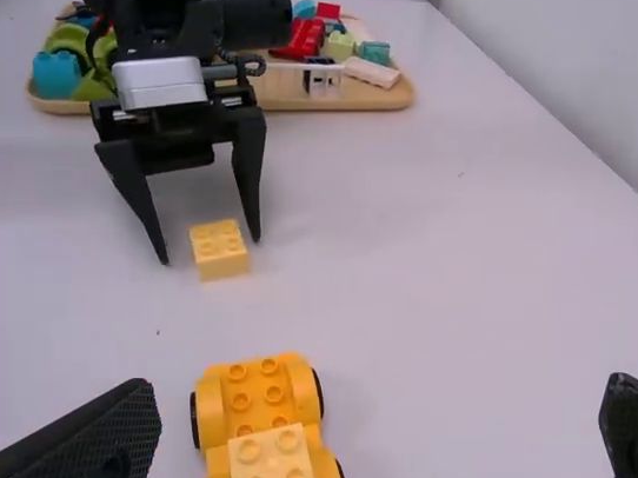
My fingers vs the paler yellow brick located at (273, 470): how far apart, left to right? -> 4.1 cm left
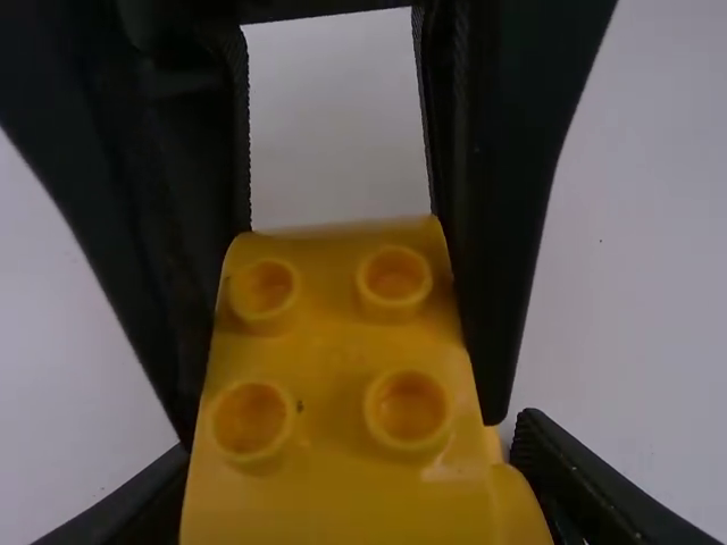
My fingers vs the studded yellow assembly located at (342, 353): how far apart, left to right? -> 0.4 cm left
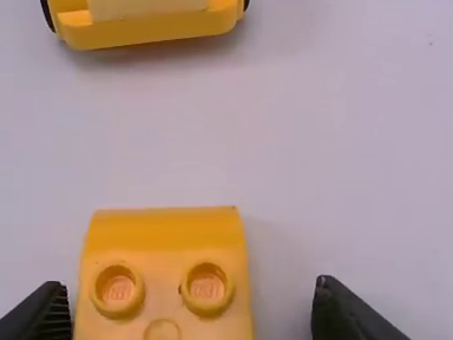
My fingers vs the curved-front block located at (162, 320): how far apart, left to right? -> 0.5 cm left
